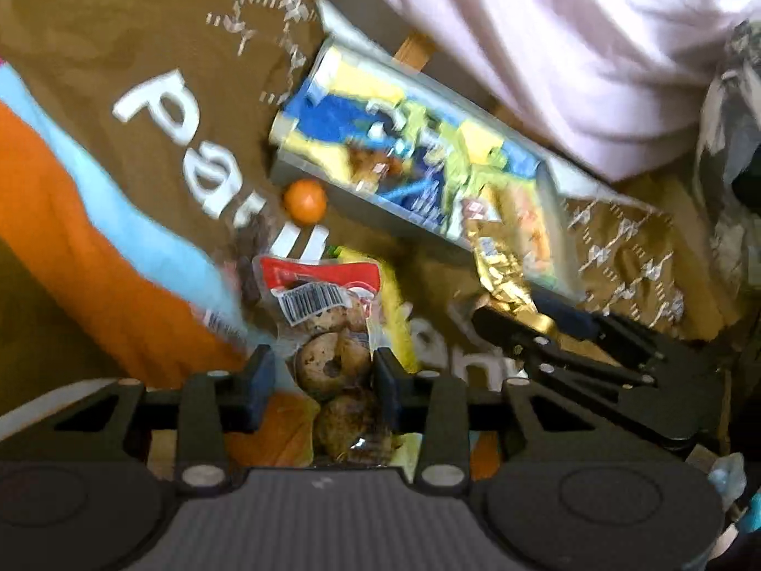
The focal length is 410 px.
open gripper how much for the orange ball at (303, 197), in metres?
The orange ball at (303, 197): about 0.032 m.

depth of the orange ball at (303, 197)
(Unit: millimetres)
That's 296 mm.

